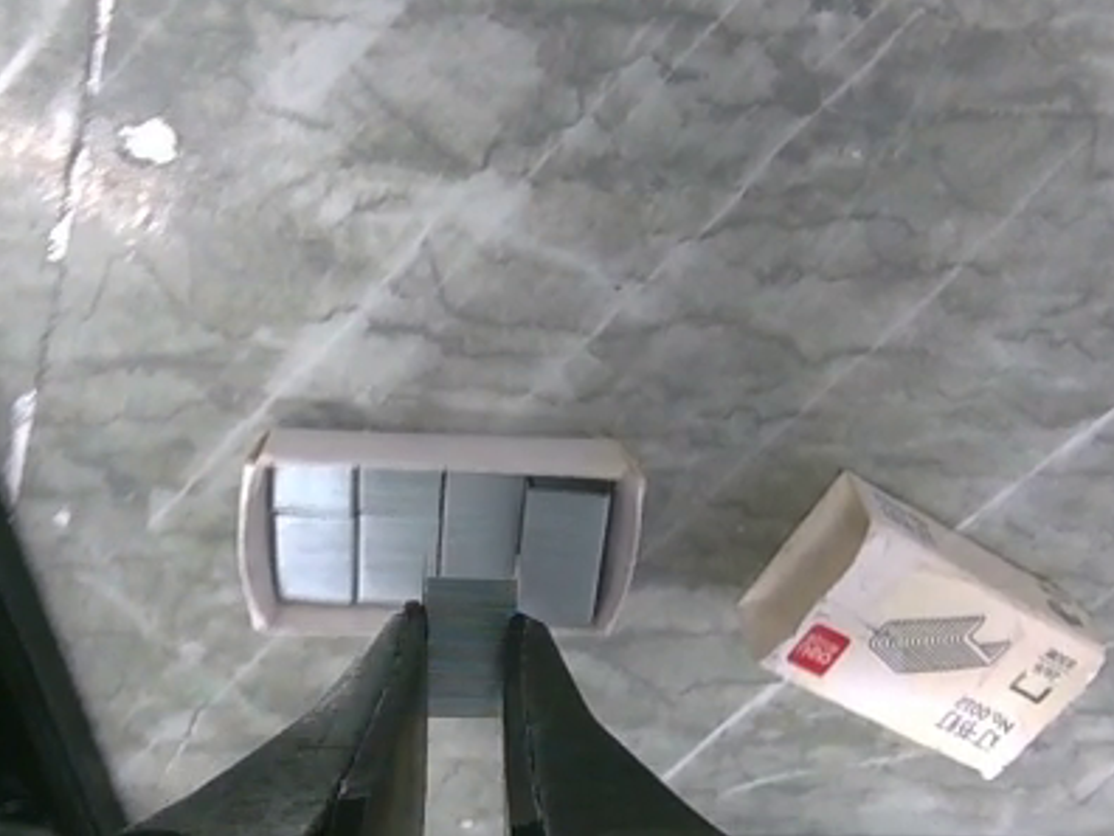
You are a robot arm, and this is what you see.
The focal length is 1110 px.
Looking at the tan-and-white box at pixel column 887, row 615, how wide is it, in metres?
0.034

